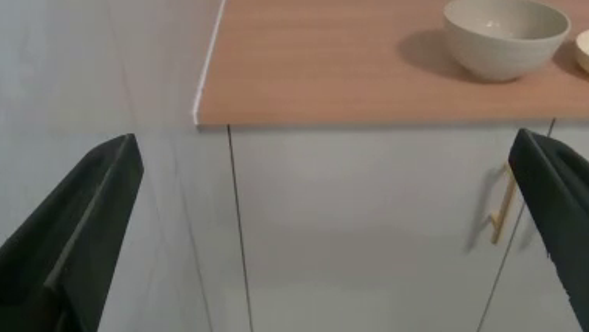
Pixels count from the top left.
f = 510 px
Determine the additional camera distance of the surface at 329,177 over the surface at 185,309. I need it in centimetres. Leave out the unit.
14.0
Determine the additional camera distance of the surface at 124,2 over the surface at 25,76. I need it in centimetres. Leave out the unit.
11.3
Determine the additional camera distance of the surface at 293,318 over the surface at 510,36. I need it in centimetres. Leave out the unit.
15.8
Straight-line distance, the surface at 329,177 to the surface at 510,36, in centimetres? Leave out the unit.
29.9
From the viewpoint of this shot, is the surface at 572,118 under 40 centimetres away?
no
